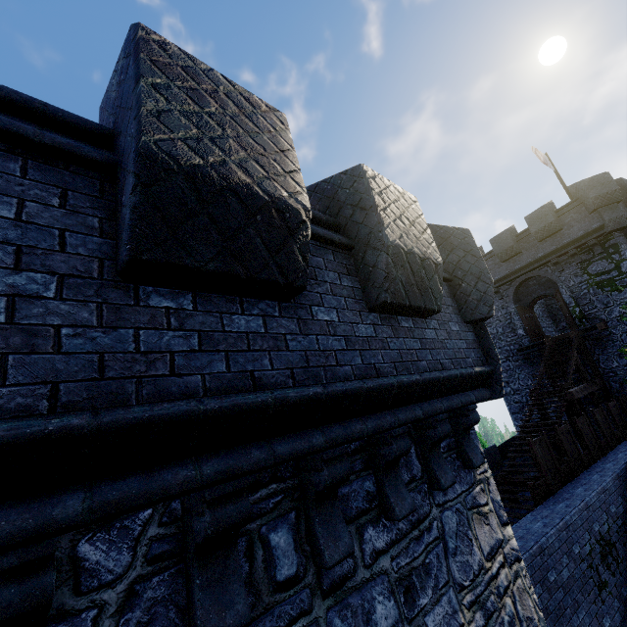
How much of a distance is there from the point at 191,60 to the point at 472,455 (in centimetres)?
559

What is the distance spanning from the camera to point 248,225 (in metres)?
2.27

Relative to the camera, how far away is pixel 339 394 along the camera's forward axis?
2734mm

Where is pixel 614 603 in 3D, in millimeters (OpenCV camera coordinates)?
(7582, 7311, 7891)

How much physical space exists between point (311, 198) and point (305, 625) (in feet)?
14.8

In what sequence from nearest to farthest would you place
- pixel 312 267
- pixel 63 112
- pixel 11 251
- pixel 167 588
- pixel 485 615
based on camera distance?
pixel 11 251 → pixel 167 588 → pixel 63 112 → pixel 312 267 → pixel 485 615

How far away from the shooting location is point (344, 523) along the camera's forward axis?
271cm

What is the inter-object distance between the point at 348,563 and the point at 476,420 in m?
2.90

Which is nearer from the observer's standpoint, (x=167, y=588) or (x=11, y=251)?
(x=11, y=251)

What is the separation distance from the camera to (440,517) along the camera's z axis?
3807mm

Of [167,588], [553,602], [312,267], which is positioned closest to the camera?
[167,588]

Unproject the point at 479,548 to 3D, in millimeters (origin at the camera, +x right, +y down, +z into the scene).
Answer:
(2162, 3055, 4082)

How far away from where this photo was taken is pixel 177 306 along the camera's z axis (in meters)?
2.12

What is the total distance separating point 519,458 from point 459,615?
49.7 ft

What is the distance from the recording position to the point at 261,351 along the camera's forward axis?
242cm

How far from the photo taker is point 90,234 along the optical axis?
1928 millimetres

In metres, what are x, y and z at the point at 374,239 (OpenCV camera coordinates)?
(0.70, -0.85, 3.61)

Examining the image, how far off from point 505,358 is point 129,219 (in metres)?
25.5

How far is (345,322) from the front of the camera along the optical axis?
10.7ft

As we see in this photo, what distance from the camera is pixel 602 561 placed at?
27.2 feet

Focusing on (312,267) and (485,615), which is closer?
(312,267)

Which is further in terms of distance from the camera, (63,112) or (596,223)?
(596,223)

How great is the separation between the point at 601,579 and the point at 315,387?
10988mm
